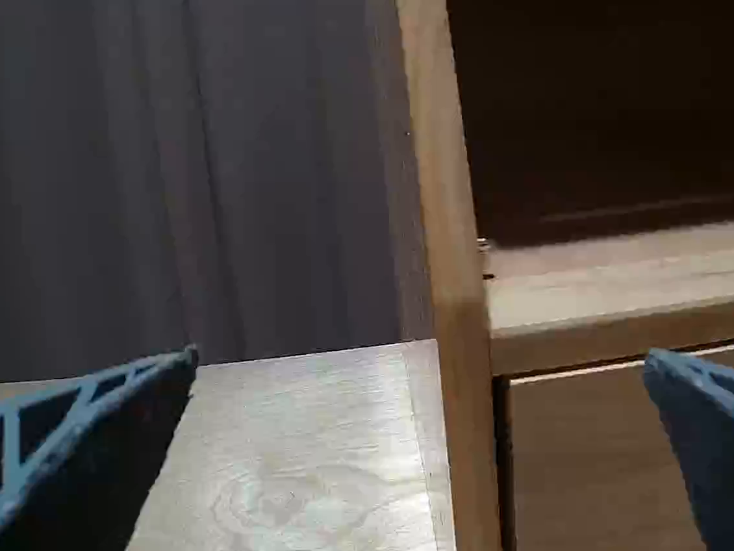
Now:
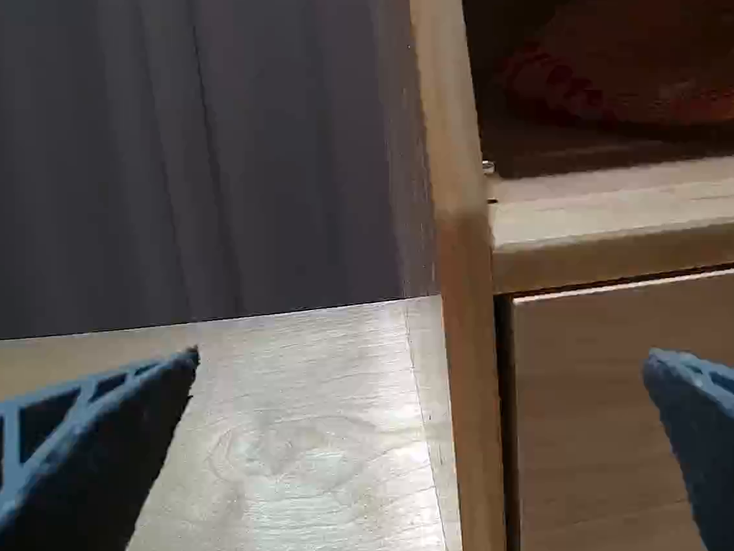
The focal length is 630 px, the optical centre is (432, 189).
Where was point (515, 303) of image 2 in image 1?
[512, 384]
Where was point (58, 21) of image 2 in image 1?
[62, 59]
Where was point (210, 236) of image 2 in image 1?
[211, 272]
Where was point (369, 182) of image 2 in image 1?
[369, 218]
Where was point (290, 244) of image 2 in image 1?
[291, 280]
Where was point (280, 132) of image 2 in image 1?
[281, 169]
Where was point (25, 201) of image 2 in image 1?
[27, 236]
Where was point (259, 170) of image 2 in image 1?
[260, 207]
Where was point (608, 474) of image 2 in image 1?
[602, 543]
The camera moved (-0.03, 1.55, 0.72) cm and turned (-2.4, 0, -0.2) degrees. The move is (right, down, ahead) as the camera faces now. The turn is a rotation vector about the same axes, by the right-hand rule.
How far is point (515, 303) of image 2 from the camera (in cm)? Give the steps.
Same point in image 1: (512, 384)
Lens distortion: small
Corrected for the turn = (512, 384) rotated by (2.4, 0, 0.2) degrees = (510, 356)
Parallax in y = 356 - 303 = 53 px
Pixels from centre = 356 - 189 = 167 px
Depth = (focal length * move down - pixels from centre * move ahead) / parallax = (630 * 1.55 - 167 * 0.72) / 53 = (976.5 - 120.24) / 53 = 856.26 / 53 = 16.2 cm
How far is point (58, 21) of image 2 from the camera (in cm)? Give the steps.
Same point in image 1: (62, 59)
Lens distortion: too large to triangulate
Estimated depth ≈ 94.2 cm
